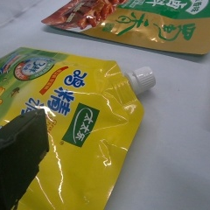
**Question:** Let's figure out how wide the white cap located at column 141, row 80 is. Answer in millimetres. Tell me briefly.
**Answer:** Around 21 mm, I'd say.

**Question:** Looking at this photo, what's the depth of the white cap located at column 141, row 80 (millimetres)? Tell me briefly.
**Answer:** Roughly 162 mm.

